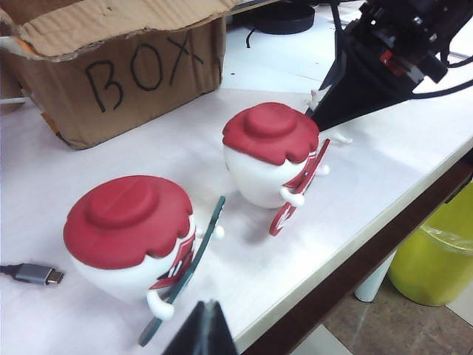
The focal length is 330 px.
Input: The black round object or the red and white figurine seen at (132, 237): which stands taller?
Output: The red and white figurine.
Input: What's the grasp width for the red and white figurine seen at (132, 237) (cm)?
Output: 6.7 cm.
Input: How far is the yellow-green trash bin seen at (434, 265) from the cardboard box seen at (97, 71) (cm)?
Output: 85.0 cm.
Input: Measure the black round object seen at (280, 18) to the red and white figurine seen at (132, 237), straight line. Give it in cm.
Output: 46.5 cm.
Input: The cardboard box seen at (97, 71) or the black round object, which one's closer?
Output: The cardboard box.
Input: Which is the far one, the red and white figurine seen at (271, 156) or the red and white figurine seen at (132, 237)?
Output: The red and white figurine seen at (271, 156).
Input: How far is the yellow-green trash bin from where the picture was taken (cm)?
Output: 82.1 cm.
